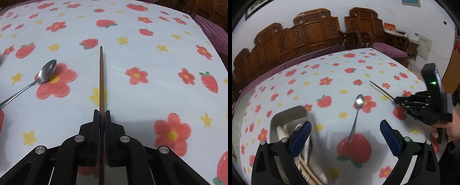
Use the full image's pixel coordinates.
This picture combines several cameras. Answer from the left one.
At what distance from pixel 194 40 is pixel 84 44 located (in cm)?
29.1

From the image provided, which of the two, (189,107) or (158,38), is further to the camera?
(158,38)

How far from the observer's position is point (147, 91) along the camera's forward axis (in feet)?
0.559

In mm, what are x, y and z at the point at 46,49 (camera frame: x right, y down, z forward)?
(-130, -83, 209)

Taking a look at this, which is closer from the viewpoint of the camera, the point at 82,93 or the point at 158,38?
the point at 82,93

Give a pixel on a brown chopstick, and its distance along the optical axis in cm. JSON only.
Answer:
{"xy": [101, 76], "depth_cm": 16.8}

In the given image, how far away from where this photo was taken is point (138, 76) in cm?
18.5

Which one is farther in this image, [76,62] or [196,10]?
[196,10]

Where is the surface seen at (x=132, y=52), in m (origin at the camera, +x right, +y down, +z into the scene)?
(0.035, -0.072, 0.216)

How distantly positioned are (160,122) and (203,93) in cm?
10.7

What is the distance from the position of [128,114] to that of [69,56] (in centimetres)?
13.7

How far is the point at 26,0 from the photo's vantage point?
35.63 inches

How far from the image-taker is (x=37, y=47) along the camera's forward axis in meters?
0.214

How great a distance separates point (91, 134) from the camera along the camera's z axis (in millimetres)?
87

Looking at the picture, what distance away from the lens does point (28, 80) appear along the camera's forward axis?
0.167 m

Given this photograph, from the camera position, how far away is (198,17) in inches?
27.70

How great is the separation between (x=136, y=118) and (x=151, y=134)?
0.026 m

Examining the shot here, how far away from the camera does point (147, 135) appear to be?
0.137m
